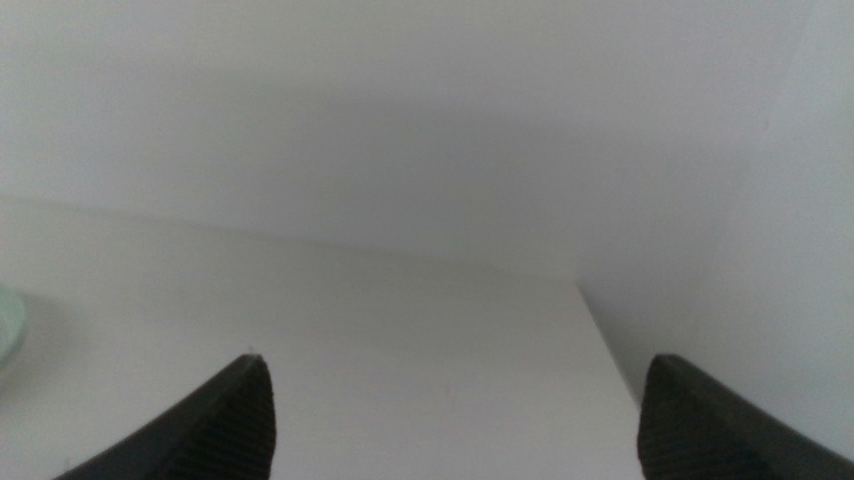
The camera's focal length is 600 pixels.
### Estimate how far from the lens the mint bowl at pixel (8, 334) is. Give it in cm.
40.5

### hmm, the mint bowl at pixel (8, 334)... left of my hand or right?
left

